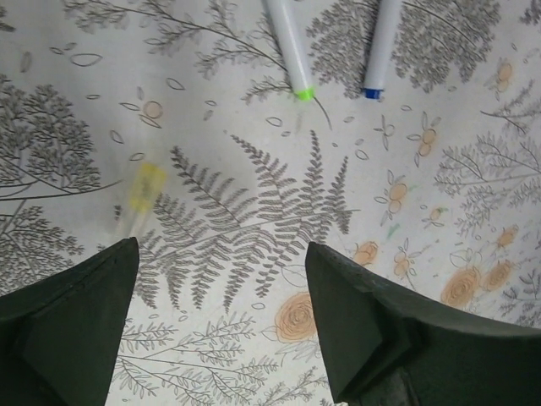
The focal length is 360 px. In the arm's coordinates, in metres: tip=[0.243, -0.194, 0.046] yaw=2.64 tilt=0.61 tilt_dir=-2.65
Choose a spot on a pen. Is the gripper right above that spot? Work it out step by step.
Pen: at (383, 44)
Where the gripper would land: (194, 219)
Gap right in the picture ≈ 0.093 m
Gap up in the picture ≈ 0.082 m
Picture right, in the arm's axes = (cos(yaw), sin(yaw)) = (cos(2.64), sin(2.64)) = (-0.877, 0.481)
Picture up, in the arm's axes = (-sin(yaw), cos(yaw)) = (-0.481, -0.877)
Move = gap right * picture right + gap up * picture up = 0.093 * (-0.877, 0.481) + 0.082 * (-0.481, -0.877) = (-0.121, -0.027) m
Target = tip + move = (0.243, -0.194) + (-0.121, -0.027) = (0.122, -0.221) m
Length of the move = sqrt((-0.121)^2 + (-0.027)^2) = 0.124 m
Lined up (within 0.02 m)? 0.124 >= 0.02, so no
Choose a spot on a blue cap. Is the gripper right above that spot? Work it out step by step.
Blue cap: at (371, 92)
Where the gripper would land: (194, 219)
Gap right in the picture ≈ 0.093 m
Gap up in the picture ≈ 0.060 m
Picture right, in the arm's axes = (cos(yaw), sin(yaw)) = (cos(2.64), sin(2.64)) = (-0.877, 0.481)
Picture up, in the arm's axes = (-sin(yaw), cos(yaw)) = (-0.481, -0.877)
Move = gap right * picture right + gap up * picture up = 0.093 * (-0.877, 0.481) + 0.060 * (-0.481, -0.877) = (-0.110, -0.008) m
Target = tip + move = (0.243, -0.194) + (-0.110, -0.008) = (0.133, -0.202) m
Length of the move = sqrt((-0.110)^2 + (-0.008)^2) = 0.110 m
Lined up (within 0.02 m)? 0.110 >= 0.02, so no
